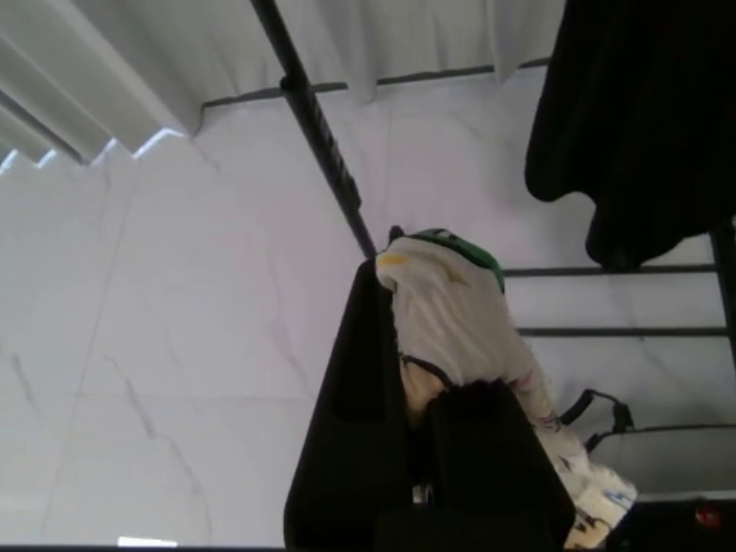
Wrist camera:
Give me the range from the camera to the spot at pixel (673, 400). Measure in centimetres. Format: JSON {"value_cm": 101.0}
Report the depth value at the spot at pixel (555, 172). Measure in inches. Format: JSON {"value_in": 28.9}
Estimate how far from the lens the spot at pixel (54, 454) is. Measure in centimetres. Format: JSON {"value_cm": 122.2}
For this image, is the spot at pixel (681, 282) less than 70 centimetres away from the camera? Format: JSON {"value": false}
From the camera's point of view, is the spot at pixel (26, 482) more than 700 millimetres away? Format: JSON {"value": true}
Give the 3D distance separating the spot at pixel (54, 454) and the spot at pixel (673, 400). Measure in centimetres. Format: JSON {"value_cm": 143.2}
